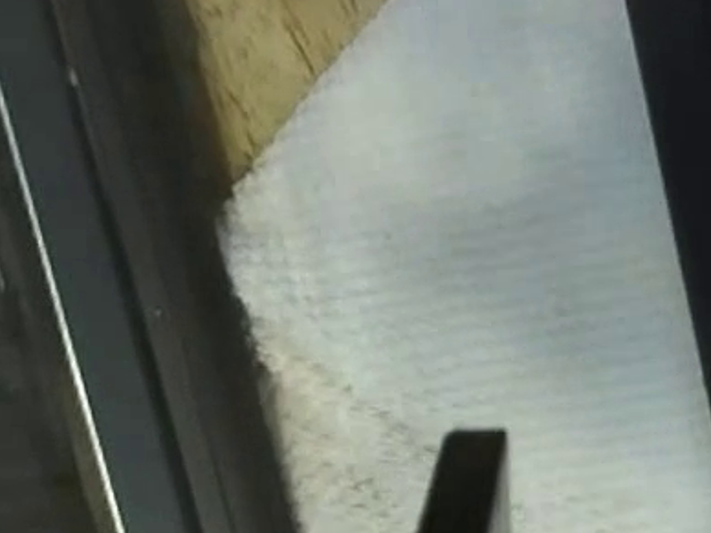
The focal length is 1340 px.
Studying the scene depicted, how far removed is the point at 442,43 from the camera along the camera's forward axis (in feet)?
1.043

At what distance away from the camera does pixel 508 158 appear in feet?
1.030

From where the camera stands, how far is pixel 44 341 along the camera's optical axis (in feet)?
1.163

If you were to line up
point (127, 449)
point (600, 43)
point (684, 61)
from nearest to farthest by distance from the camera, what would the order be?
point (684, 61), point (600, 43), point (127, 449)

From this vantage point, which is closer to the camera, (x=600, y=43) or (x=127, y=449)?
(x=600, y=43)

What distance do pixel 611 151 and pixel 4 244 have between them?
17.3 centimetres

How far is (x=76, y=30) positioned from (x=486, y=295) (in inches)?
4.90

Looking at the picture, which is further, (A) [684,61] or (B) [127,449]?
(B) [127,449]

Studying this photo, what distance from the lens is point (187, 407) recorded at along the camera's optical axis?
363 mm

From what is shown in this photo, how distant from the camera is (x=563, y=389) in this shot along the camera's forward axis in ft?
1.040

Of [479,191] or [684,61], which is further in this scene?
[479,191]

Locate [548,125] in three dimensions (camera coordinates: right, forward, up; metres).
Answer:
(0.044, 0.308, 0.033)

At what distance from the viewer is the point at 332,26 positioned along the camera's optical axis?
13.85 inches

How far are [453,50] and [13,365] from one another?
15.8 cm

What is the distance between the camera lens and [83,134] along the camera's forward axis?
361 mm

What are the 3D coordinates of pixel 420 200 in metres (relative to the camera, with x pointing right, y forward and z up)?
(0.016, 0.326, 0.016)

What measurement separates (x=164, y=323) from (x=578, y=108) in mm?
124

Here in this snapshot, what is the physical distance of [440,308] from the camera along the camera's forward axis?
32.8 centimetres

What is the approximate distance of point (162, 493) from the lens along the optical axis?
361mm

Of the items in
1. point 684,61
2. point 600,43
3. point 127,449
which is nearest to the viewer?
point 684,61

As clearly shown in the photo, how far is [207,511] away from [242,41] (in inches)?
4.87

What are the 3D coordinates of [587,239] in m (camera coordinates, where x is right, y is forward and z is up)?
(0.053, 0.308, 0.007)

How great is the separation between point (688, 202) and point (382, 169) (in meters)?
0.096
